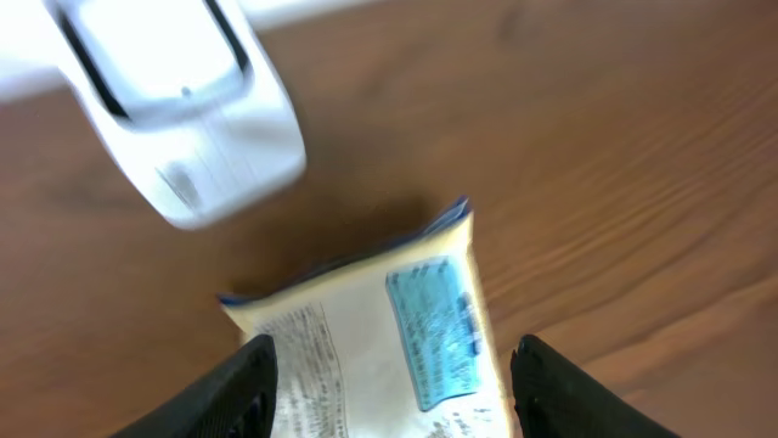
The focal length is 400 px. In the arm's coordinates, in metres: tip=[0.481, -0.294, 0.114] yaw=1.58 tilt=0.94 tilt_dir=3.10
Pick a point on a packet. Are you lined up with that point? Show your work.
Packet: at (379, 330)
Going straight down, the gripper lands at: (376, 386)
Offset right in the image ≈ 0.001 m
Offset up in the image ≈ 0.021 m
Image right, in the arm's axes = (cos(yaw), sin(yaw)) = (cos(1.58), sin(1.58)) = (-0.009, 1.000)
Image up, in the arm's axes = (-sin(yaw), cos(yaw)) = (-1.000, -0.009)
Move = offset right × image right + offset up × image up = 0.001 × (-0.009, 1.000) + 0.021 × (-1.000, -0.009) = (-0.021, 0.001) m
New position = tip + move = (0.481, -0.294) + (-0.021, 0.001) = (0.460, -0.293) m
Distance to move = √((-0.021)² + 0.001²) = 0.021 m
Lined up (within 0.02 m)? 0.021 ≥ 0.02, so no
